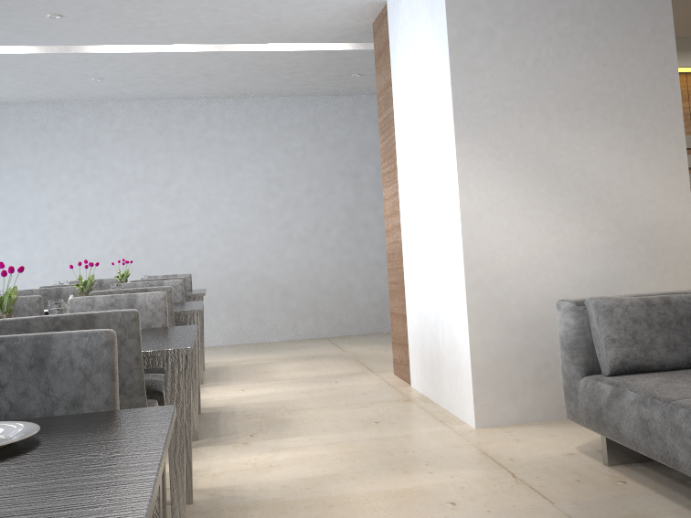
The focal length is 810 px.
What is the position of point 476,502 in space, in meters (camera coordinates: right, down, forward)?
(0.45, 0.82, 2.86)

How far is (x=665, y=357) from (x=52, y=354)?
7.83ft

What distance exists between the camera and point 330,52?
651 centimetres

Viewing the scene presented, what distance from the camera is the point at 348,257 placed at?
8445 mm

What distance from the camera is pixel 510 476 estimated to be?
3141 millimetres

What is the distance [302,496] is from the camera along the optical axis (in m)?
3.07

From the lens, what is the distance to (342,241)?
8436 millimetres

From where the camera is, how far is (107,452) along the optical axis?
113 cm

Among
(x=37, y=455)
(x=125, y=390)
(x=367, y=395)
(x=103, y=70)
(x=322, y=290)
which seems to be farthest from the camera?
(x=322, y=290)

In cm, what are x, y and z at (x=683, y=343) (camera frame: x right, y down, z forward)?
(132, 33, 317)

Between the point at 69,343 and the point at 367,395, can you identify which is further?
the point at 367,395

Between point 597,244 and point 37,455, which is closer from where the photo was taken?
point 37,455

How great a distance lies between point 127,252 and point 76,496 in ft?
24.3

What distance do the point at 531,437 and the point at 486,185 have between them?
1183mm

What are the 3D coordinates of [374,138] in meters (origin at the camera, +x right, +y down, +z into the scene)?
(0.30, -1.28, 8.49)

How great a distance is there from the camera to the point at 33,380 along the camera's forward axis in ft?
5.11

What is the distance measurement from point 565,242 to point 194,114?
5.13 metres

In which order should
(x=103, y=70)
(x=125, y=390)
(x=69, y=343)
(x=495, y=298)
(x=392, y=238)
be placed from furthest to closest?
(x=103, y=70) > (x=392, y=238) > (x=495, y=298) > (x=125, y=390) > (x=69, y=343)

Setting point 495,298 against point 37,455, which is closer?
point 37,455

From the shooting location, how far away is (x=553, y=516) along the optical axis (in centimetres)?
267

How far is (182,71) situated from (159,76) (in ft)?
0.87

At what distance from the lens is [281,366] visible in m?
6.47

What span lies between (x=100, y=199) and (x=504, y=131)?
5.20m
